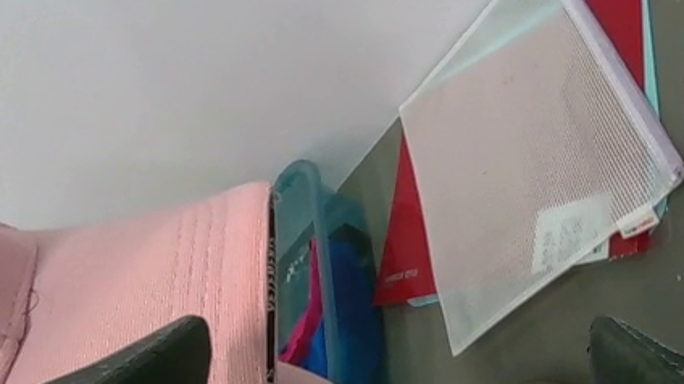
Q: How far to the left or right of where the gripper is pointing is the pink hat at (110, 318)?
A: Left: 8.0 cm.
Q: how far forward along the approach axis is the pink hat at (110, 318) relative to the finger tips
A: ~1.6 cm.
